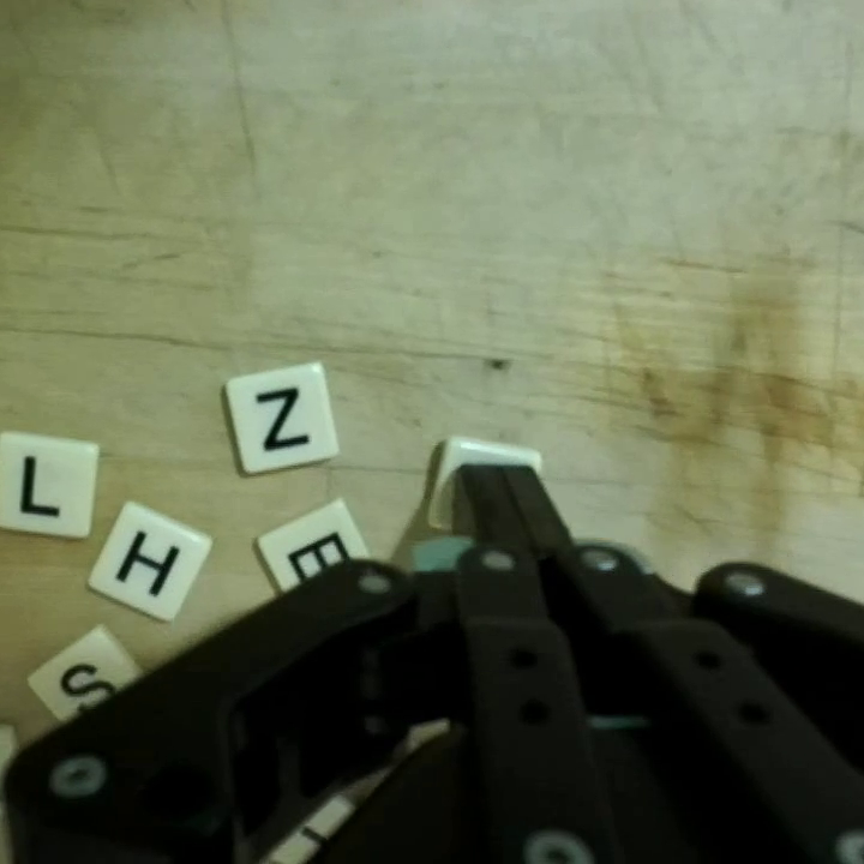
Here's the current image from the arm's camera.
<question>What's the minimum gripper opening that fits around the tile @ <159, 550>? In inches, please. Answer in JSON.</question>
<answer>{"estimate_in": 0.7}</answer>
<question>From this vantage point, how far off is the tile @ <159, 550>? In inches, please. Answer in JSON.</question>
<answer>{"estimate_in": 6.7}</answer>
